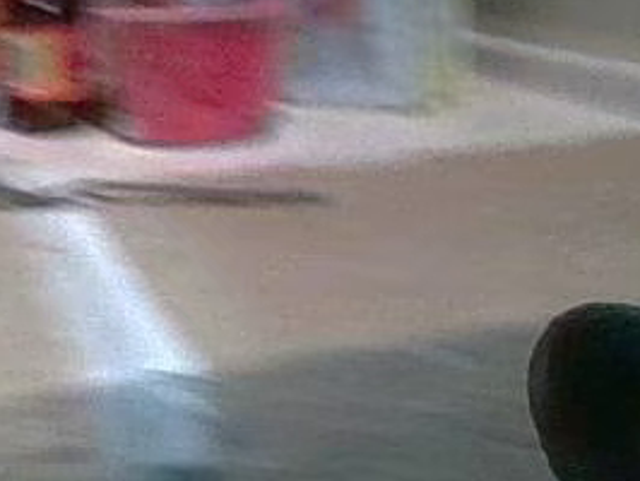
More than 70cm between the camera and the point at column 347, row 268? (yes/no)
=> No.
More than 40cm between the camera and the point at column 458, row 68? (yes/no)
=> Yes.
More than 100cm between the camera and the point at column 58, row 10? (yes/no)
=> No.
More than 46cm between the camera and the point at column 289, row 470? (yes/no)
=> No.
